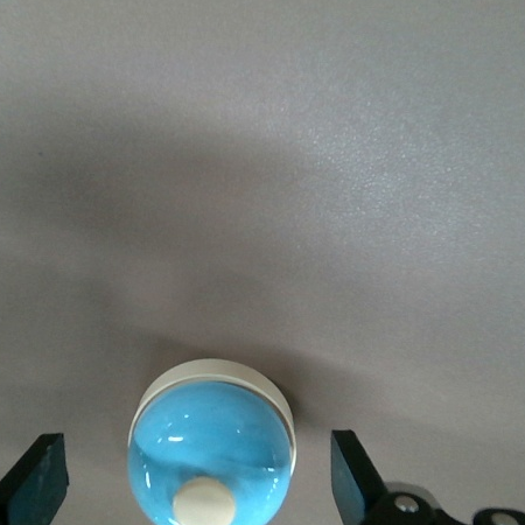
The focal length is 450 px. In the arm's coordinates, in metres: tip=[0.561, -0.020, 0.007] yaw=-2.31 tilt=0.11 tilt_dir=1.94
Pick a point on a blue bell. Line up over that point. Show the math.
Blue bell: pixel (211, 448)
Spot straight below the gripper: (198, 440)
Error right in the image ≈ 0.007 m
Error up in the image ≈ 0.009 m
Image right, in the arm's axes = (cos(yaw), sin(yaw)) = (cos(-2.31), sin(-2.31)) = (-0.674, -0.739)
Image up, in the arm's axes = (-sin(yaw), cos(yaw)) = (0.739, -0.674)
Move = error right * image right + error up * image up = 0.007 * (-0.674, -0.739) + 0.009 * (0.739, -0.674) = (0.002, -0.011) m
Target = tip + move = (0.561, -0.020) + (0.002, -0.011) = (0.563, -0.031) m
Distance to move = sqrt(0.002^2 + (-0.011)^2) = 0.011 m
Lined up before the move (within 0.02 m)? 0.011 < 0.02, so yes
